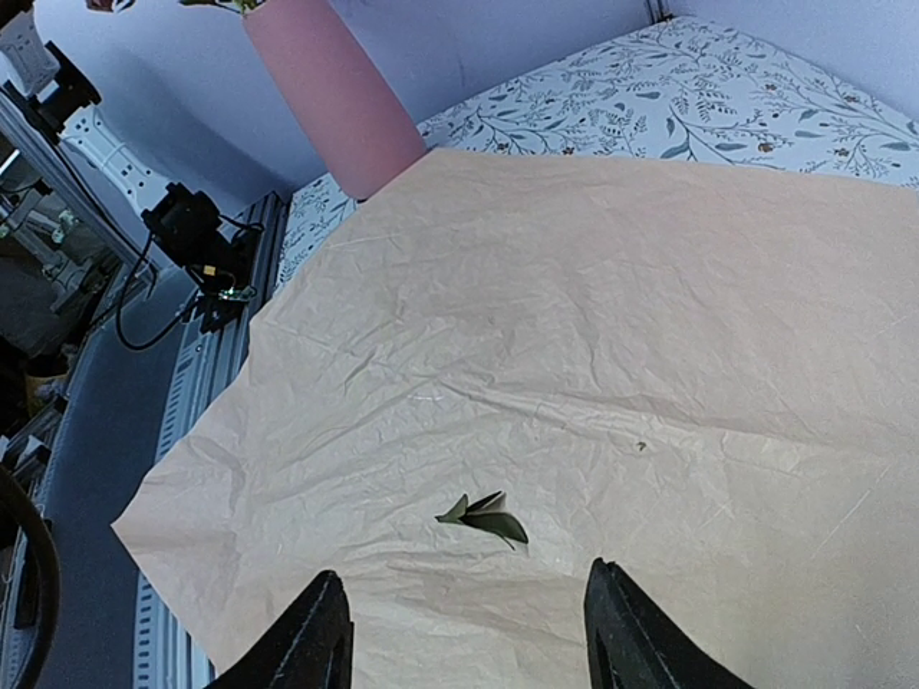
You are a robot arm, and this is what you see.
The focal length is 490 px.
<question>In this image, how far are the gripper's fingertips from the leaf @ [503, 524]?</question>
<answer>17.7 centimeters</answer>
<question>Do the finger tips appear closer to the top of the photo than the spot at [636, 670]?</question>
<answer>Yes</answer>
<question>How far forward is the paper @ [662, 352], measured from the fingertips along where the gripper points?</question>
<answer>19.9 centimeters</answer>
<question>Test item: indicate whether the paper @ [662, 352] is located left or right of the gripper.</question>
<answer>Right</answer>
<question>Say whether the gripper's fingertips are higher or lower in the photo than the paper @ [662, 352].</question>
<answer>Lower</answer>
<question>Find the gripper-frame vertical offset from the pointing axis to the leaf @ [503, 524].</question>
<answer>11.7 centimeters down</answer>
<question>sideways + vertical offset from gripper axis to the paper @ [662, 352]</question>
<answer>12.6 centimeters right, 4.3 centimeters down</answer>
